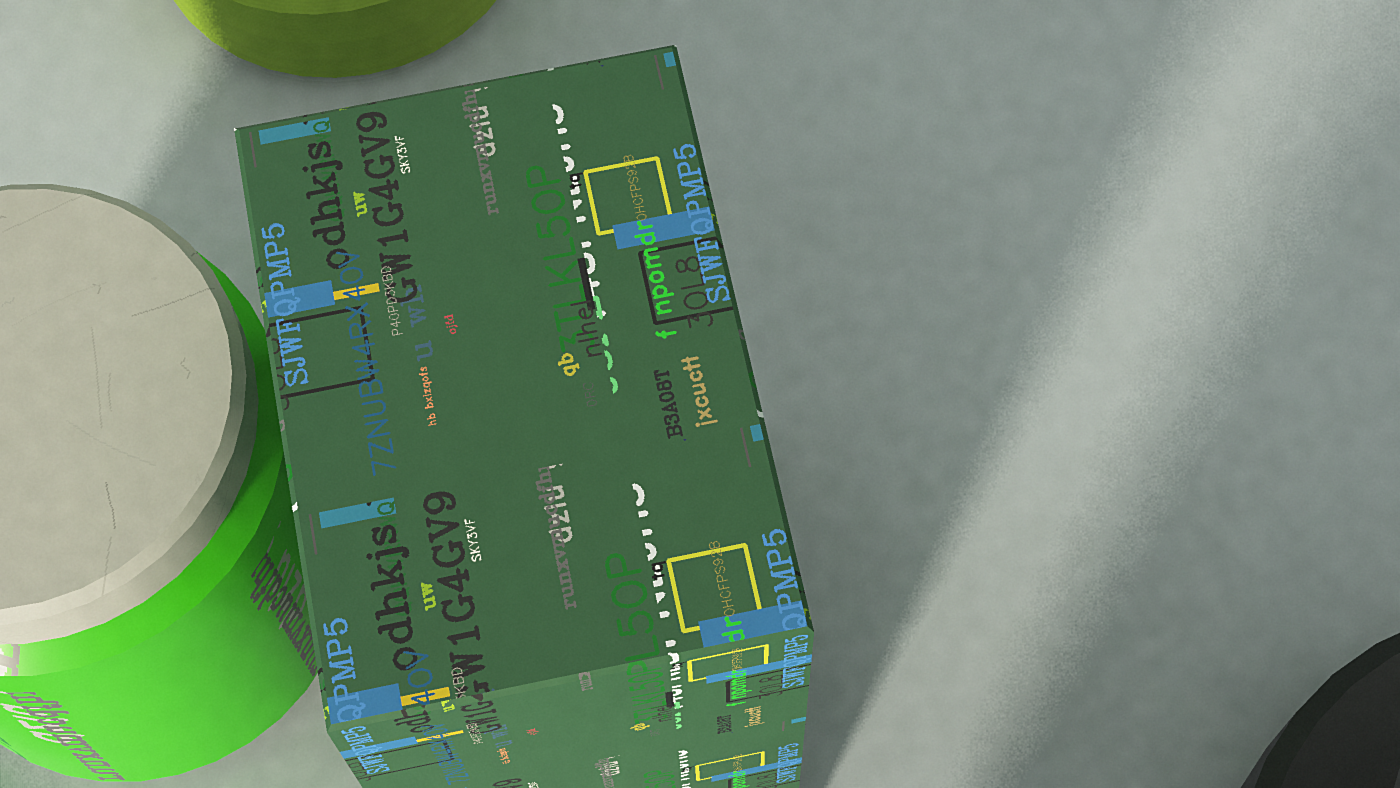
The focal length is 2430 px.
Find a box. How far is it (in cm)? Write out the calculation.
Location: (527, 439)
Opposite edges: (289, 484), (762, 412)
Span in pixels = √((762 − 289)² + (484 − 412)²) = 478 px
Actual span ≈ 6.7 cm
Depth = focal length × actual span ÷ span in pixels = 2430 × 6.7 ÷ 478 = 34.1 cm
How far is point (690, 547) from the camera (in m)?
0.34
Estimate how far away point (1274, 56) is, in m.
0.54
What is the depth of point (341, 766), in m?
0.48
